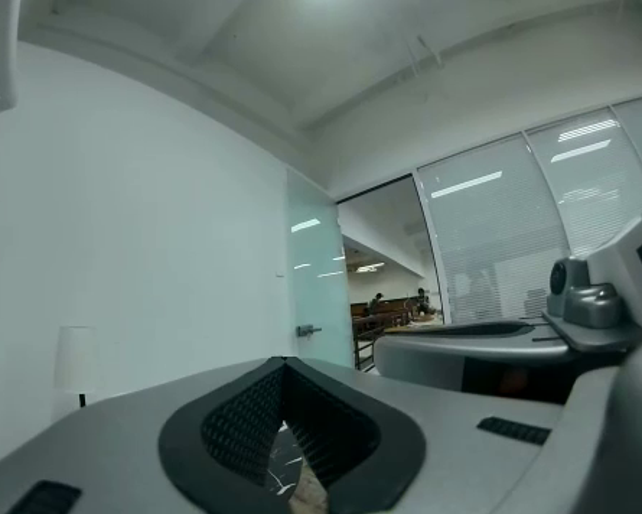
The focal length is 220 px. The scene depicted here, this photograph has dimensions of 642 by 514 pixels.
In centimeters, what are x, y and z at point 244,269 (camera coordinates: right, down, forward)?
(-48.7, 8.2, 133.6)

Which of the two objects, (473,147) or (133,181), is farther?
(473,147)

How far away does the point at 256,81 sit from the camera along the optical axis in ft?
6.298

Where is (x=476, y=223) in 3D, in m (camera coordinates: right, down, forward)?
(1.364, -0.280, 1.746)

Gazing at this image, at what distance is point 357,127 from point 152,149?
2267 mm

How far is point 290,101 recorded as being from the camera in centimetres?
228.9

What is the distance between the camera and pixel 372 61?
6.171ft

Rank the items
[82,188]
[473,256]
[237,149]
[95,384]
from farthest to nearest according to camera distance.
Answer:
1. [473,256]
2. [237,149]
3. [82,188]
4. [95,384]

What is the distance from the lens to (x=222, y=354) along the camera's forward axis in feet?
3.539

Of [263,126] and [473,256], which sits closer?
[473,256]

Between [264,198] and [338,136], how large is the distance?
155.2 centimetres

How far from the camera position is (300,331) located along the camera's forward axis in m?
1.489

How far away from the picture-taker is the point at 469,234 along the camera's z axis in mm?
1771

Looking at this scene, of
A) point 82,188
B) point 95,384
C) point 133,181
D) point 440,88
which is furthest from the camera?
point 440,88

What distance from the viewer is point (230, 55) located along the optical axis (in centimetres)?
154.0

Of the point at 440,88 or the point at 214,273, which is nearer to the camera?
the point at 214,273

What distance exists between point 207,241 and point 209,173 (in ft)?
1.551

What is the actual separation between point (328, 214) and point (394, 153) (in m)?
0.966

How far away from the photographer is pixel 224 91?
1613 mm

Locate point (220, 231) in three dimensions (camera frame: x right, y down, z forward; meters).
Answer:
(-0.613, -0.155, 1.229)

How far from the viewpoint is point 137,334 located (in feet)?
2.416

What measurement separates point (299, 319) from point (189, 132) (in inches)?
61.97

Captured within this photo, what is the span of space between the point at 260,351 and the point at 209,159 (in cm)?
132.3
